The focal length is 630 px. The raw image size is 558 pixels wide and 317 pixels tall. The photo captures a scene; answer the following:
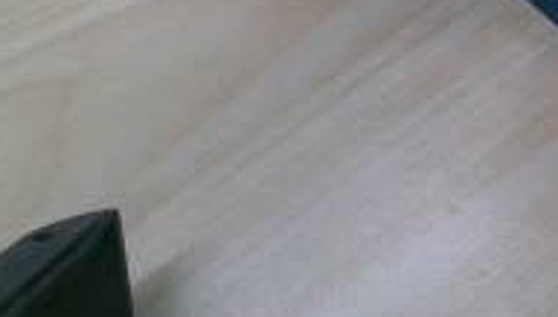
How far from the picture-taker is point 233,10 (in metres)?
0.13

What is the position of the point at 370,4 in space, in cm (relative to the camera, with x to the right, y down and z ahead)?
(1.9, -3.1, 12.9)

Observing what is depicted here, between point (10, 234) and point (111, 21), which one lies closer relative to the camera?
point (10, 234)

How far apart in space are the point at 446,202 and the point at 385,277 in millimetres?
17

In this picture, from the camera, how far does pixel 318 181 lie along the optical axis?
0.362 feet

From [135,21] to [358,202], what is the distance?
0.06 metres

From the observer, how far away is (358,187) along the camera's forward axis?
10.9 cm

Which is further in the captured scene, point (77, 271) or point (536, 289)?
point (536, 289)

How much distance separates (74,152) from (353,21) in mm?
58

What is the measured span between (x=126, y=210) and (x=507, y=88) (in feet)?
0.24

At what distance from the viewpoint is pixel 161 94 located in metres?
0.12

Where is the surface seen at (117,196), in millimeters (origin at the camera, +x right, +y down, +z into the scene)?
(-27, 7, 114)

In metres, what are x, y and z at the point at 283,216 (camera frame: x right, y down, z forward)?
(0.001, 0.010, 0.108)

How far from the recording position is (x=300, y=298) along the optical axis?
101mm

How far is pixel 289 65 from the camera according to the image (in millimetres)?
124

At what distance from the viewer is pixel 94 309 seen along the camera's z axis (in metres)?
0.08

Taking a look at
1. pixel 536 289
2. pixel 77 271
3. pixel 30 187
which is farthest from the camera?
pixel 30 187

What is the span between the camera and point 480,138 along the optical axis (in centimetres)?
11.0

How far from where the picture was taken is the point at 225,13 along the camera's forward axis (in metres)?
0.13

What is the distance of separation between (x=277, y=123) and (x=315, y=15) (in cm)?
2.6

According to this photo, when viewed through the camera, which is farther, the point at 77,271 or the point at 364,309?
the point at 364,309

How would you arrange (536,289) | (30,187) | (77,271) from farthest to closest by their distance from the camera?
(30,187) > (536,289) > (77,271)

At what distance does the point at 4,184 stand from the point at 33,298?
57 millimetres
